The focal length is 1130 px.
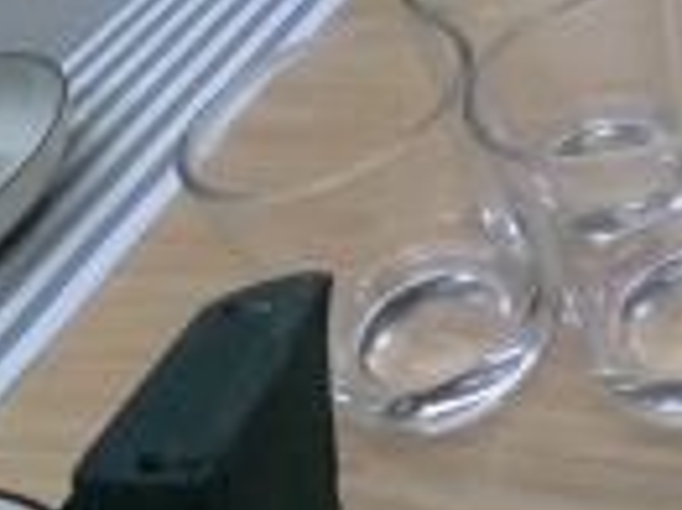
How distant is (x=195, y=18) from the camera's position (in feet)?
1.885

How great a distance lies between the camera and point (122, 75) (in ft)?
1.820

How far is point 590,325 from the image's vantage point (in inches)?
9.78

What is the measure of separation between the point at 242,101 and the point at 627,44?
98mm

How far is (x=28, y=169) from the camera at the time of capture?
0.439 metres

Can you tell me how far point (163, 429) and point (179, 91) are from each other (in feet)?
1.474

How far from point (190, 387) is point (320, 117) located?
22.7 centimetres

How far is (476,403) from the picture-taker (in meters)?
0.287

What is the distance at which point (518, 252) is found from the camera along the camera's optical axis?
10.71 inches

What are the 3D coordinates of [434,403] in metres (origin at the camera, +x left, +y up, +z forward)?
(-0.025, -0.037, 0.285)

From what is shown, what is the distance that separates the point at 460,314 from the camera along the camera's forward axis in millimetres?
271

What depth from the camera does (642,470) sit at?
0.254 metres

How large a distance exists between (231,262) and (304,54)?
0.364 ft

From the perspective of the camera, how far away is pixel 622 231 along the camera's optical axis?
22.0cm

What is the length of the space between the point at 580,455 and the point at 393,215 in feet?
0.246

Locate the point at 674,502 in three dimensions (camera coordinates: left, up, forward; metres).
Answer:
(-0.075, -0.055, 0.243)

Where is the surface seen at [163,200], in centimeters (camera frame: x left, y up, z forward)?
(6.3, 2.0, 44.4)
